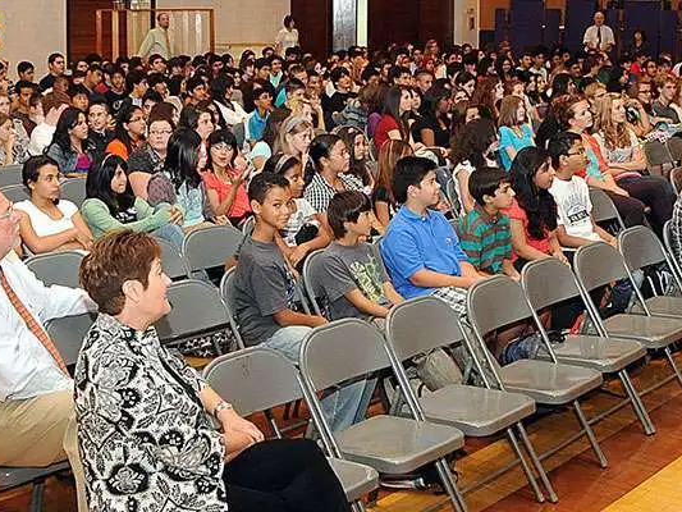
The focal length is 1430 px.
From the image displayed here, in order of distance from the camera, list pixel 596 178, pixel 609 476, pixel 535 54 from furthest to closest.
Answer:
pixel 535 54 > pixel 596 178 > pixel 609 476

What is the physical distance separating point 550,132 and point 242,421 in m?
5.71

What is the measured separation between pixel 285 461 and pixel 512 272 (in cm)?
318

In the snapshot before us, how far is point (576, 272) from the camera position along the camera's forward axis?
6458 mm

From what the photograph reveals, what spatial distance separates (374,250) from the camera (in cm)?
633

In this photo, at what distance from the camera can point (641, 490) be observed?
18.1 ft

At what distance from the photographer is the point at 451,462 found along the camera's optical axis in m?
5.27

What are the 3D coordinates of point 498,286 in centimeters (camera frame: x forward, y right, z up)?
(579, 64, -12)

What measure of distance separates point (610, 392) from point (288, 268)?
1.74 m

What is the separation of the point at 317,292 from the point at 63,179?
287 cm

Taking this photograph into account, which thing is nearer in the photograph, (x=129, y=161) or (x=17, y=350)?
(x=17, y=350)

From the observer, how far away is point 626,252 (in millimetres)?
6957

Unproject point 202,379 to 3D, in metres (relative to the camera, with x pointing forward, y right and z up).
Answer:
(4.17, -0.40, -0.36)

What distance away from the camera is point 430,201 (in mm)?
6384

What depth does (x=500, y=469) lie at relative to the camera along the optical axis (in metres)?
5.61

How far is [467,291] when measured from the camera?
581 cm

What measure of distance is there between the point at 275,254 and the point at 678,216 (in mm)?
2406

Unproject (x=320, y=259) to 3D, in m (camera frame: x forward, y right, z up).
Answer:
(6.09, -0.09, -0.01)

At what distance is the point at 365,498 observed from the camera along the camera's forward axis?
17.3 feet

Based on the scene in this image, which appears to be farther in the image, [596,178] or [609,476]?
[596,178]

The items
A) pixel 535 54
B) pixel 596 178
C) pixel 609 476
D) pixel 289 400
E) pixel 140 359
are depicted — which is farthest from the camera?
pixel 535 54

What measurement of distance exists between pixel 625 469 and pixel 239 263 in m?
1.77

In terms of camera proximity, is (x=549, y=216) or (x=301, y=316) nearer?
(x=301, y=316)
